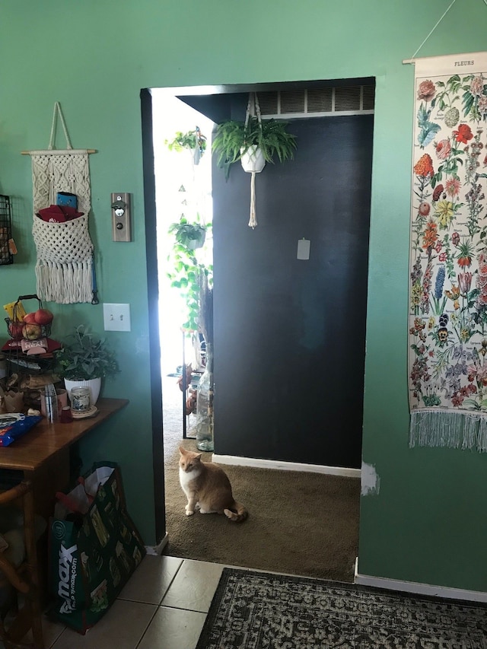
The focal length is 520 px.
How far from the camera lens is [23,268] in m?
2.34

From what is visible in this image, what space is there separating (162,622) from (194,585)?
23 centimetres

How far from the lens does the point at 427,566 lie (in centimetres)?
214

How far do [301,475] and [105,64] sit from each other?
2.44m

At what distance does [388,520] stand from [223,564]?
77cm

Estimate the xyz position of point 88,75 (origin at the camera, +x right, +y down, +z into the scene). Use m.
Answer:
(-0.63, -1.01, 2.13)

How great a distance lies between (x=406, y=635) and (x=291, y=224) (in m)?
2.07

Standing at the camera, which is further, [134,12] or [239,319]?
[239,319]

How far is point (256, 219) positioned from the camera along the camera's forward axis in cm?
306

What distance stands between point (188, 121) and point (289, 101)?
1.03 m

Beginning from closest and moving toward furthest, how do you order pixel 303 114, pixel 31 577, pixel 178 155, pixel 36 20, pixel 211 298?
pixel 31 577 < pixel 36 20 < pixel 303 114 < pixel 211 298 < pixel 178 155

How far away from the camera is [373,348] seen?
6.72 feet

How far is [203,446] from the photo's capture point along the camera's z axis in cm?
357

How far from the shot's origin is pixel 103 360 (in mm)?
2201

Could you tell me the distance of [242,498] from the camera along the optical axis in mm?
2945

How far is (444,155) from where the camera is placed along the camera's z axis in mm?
1861

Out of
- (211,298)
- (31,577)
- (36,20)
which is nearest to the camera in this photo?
(31,577)

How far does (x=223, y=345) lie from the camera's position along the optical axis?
327 centimetres

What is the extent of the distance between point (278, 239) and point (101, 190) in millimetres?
1174

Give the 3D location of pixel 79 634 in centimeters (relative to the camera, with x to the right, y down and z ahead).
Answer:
(-61, 115, 194)

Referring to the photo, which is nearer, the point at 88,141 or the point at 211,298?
the point at 88,141

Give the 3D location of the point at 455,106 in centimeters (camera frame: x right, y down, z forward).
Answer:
(74, -76, 183)

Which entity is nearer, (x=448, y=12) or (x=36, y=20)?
(x=448, y=12)
